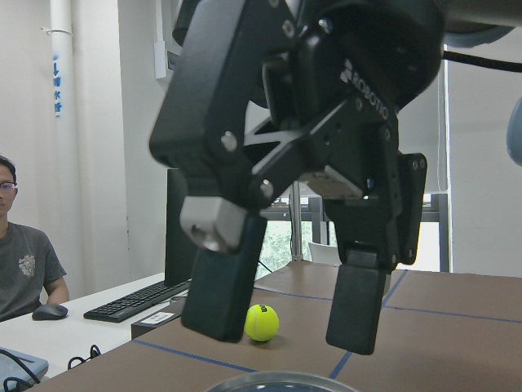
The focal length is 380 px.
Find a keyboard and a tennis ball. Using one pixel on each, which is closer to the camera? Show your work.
Keyboard: at (139, 301), depth ≈ 127.9 cm
Tennis ball: at (262, 322), depth ≈ 70.8 cm
Comparison: 70.8 < 127.9
Closer to the camera: tennis ball
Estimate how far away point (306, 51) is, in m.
0.13
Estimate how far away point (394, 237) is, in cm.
18.1
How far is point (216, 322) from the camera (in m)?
0.12
